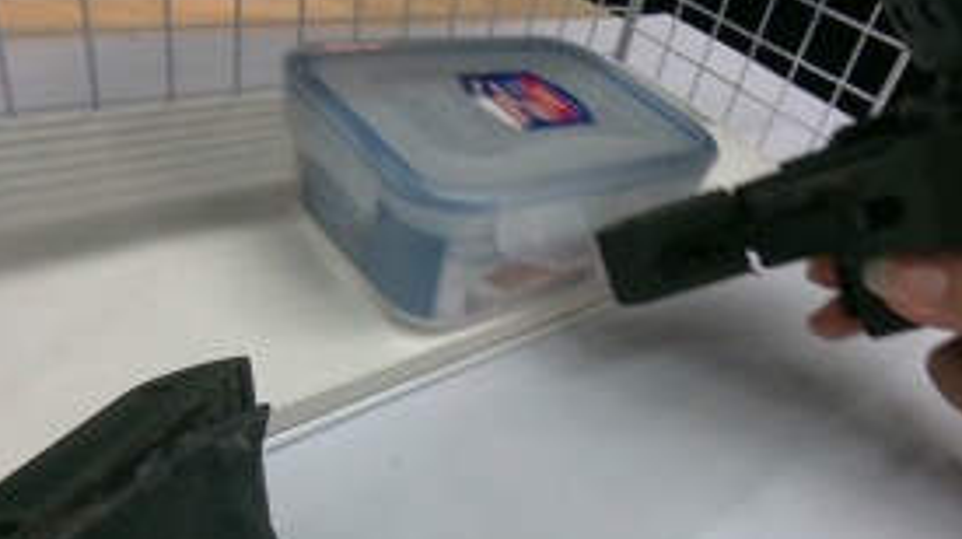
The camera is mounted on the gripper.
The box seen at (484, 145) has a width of 126 millimetres.
